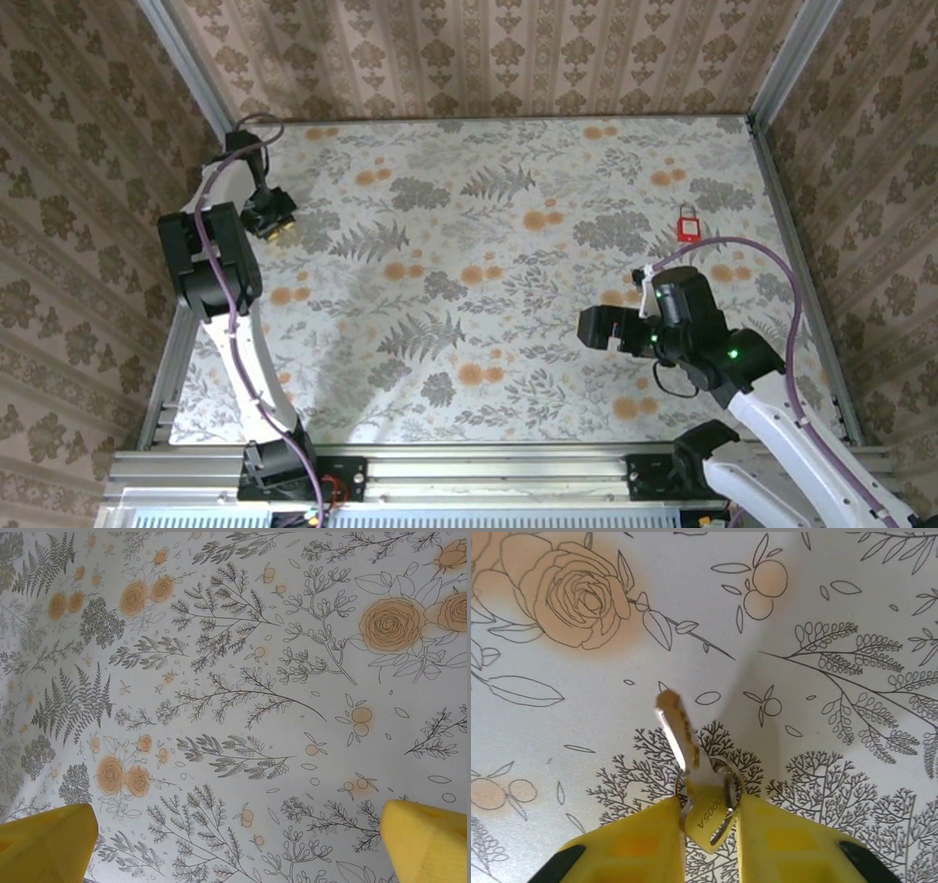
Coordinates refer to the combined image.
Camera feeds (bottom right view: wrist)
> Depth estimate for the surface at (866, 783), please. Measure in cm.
9.7 cm
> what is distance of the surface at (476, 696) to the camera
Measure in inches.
3.2 in
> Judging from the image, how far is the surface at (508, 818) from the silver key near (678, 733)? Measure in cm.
6.3 cm
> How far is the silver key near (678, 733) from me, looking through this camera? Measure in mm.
82 mm
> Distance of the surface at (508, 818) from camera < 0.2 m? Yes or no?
yes
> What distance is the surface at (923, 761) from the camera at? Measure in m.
0.097 m
